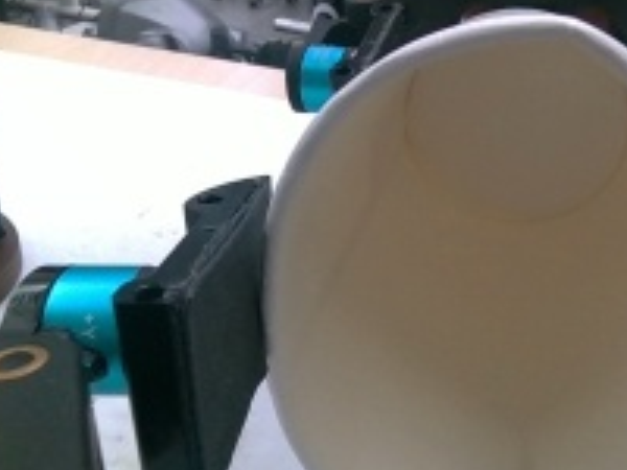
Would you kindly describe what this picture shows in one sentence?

A close-up view shows a black gripper with shiny blue parts against the side of an empty white paper cup, with a pale surface behind them.

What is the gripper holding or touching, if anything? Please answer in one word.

Cup

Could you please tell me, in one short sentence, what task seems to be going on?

The robot gripper seems to be grasping or handling a paper cup.

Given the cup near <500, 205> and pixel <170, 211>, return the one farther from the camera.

pixel <170, 211>

